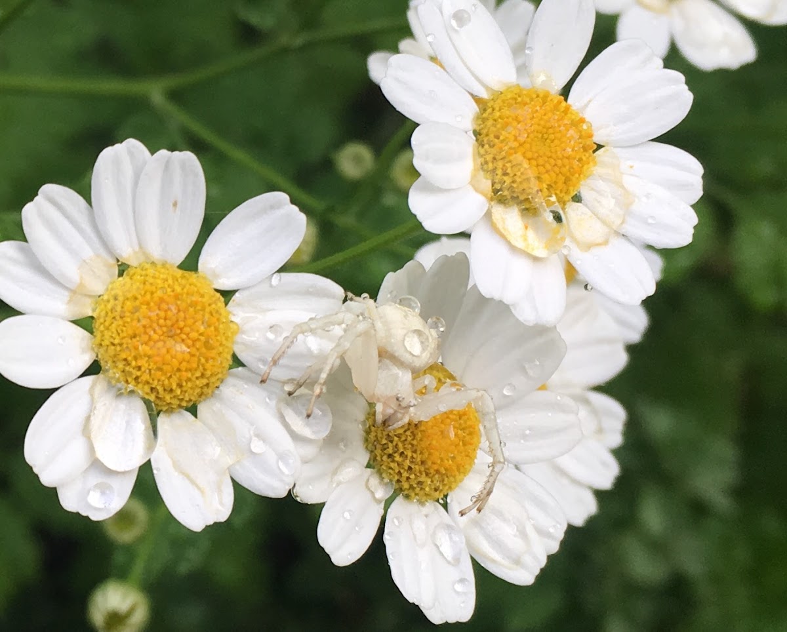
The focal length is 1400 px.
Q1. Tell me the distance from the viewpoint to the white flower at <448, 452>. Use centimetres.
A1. 9.2

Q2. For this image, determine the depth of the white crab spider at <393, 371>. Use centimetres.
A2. 8.7

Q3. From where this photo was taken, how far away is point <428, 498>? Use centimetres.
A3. 9.3

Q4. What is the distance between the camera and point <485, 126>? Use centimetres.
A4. 9.1

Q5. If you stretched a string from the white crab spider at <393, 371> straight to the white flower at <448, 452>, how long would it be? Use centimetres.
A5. 0.8

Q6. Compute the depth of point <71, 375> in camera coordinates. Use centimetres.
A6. 8.6

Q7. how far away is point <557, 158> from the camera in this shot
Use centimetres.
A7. 9.2

